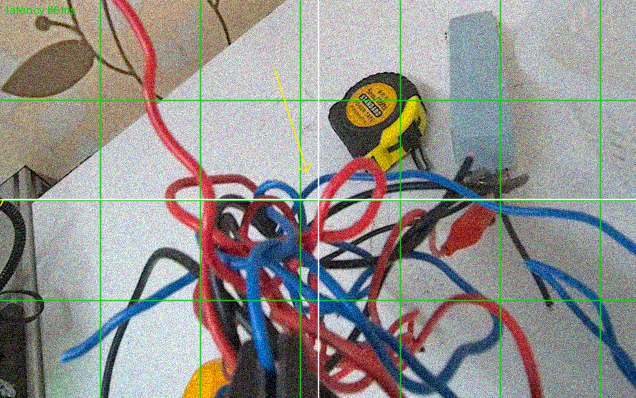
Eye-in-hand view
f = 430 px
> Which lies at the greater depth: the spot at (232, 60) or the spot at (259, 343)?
the spot at (232, 60)
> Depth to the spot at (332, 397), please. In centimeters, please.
11.3 cm
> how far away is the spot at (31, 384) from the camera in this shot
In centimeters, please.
35.0 cm
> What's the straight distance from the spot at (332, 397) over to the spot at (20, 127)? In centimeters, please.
56.2 cm
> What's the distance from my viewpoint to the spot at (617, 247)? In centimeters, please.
26.7 cm
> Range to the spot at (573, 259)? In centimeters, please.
27.2 cm
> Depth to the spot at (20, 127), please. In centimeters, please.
50.3 cm
